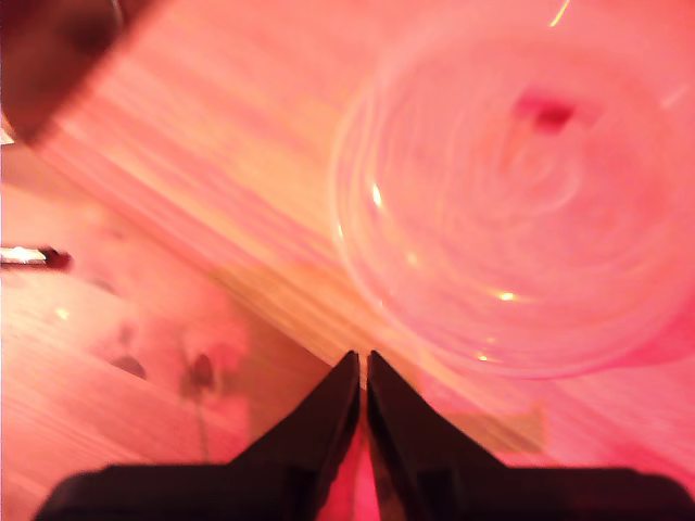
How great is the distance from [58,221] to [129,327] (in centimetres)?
11.7

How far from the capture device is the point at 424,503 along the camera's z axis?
0.069 meters

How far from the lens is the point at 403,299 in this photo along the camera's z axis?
0.797ft

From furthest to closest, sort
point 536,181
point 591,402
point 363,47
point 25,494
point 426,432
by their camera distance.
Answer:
point 25,494 → point 363,47 → point 536,181 → point 591,402 → point 426,432

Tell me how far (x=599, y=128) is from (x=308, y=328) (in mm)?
184

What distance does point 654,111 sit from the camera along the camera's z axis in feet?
0.859

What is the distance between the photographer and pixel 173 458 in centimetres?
36.0

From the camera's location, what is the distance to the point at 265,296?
24.8 centimetres

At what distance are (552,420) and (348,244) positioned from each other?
12.6 centimetres

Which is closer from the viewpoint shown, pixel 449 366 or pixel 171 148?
pixel 449 366

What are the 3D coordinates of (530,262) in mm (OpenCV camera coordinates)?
(87, 1, 244)

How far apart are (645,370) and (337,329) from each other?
0.471 ft

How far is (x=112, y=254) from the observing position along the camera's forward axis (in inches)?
16.13

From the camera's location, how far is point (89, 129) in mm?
280

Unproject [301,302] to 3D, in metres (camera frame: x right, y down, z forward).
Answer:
(-0.026, 0.021, 0.246)

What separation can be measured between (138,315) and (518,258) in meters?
0.296

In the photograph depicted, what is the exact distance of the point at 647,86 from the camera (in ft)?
0.875

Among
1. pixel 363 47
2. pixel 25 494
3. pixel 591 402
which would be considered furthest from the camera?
pixel 25 494

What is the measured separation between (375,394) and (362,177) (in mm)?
173

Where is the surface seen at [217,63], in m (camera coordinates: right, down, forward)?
(-0.079, -0.114, 0.288)

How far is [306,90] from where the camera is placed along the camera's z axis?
279 mm

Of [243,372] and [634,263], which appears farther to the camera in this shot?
[243,372]

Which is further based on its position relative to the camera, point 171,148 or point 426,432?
point 171,148
